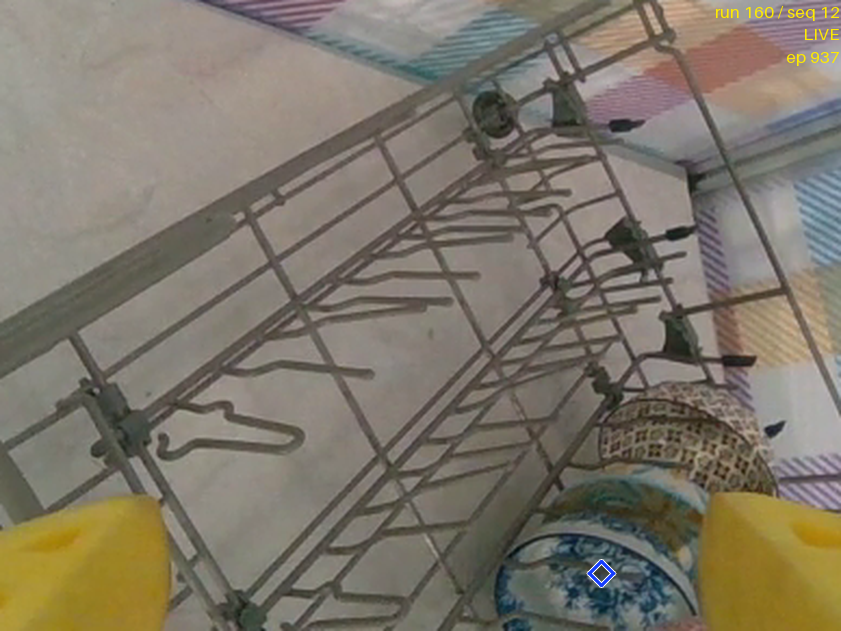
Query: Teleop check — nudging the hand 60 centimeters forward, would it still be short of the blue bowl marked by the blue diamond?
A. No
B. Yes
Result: A
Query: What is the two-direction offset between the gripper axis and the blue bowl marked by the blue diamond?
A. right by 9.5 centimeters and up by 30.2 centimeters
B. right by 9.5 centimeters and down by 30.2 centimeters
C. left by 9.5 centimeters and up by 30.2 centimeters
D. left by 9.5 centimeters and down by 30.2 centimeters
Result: B
